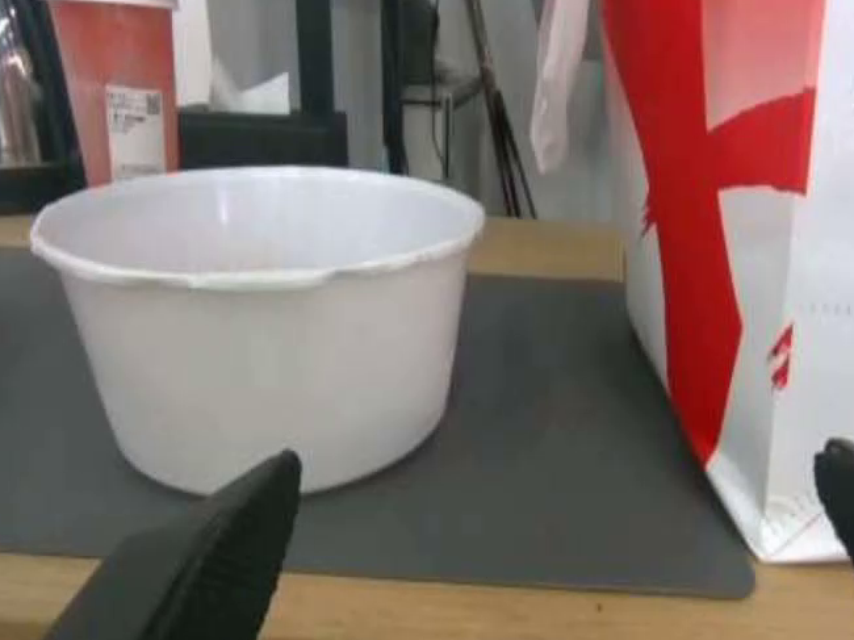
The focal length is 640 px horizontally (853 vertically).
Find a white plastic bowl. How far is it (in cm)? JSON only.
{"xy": [264, 310], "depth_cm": 26.2}
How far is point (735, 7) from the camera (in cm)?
26.0
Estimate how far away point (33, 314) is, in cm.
49.1
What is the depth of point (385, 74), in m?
1.402
